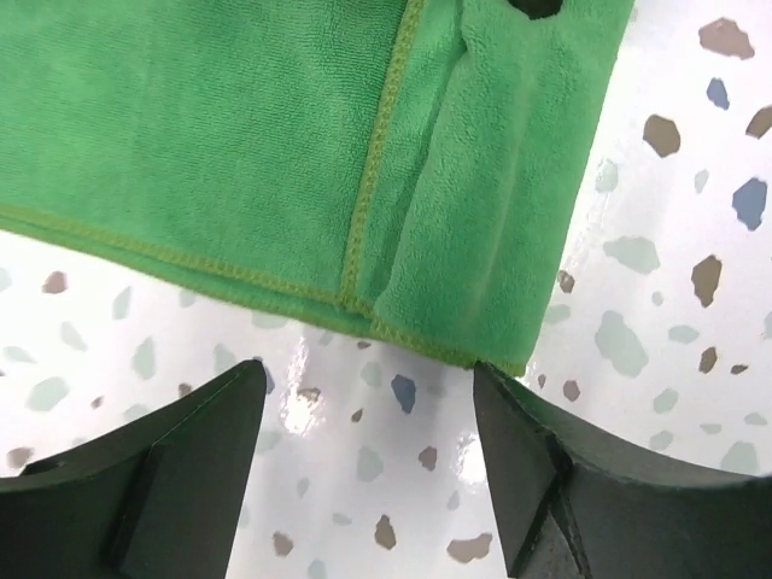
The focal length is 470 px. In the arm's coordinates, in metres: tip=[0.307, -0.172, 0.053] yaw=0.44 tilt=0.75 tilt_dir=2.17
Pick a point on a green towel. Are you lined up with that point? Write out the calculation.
Green towel: at (360, 168)
Spot straight below the gripper: (386, 345)
Offset right in the image ≈ -0.010 m
Offset up in the image ≈ 0.069 m
Image right, in the arm's axes = (cos(yaw), sin(yaw)) = (cos(0.44), sin(0.44)) = (0.905, 0.426)
Image up, in the arm's axes = (-sin(yaw), cos(yaw)) = (-0.426, 0.905)
Move = offset right · image right + offset up · image up = -0.010 · (0.905, 0.426) + 0.069 · (-0.426, 0.905) = (-0.038, 0.058) m
New position = tip + move = (0.307, -0.172) + (-0.038, 0.058) = (0.269, -0.114) m
Length of the move = √((-0.038)² + 0.058²) = 0.069 m
Lined up (within 0.02 m)? 0.069 ≥ 0.02, so no
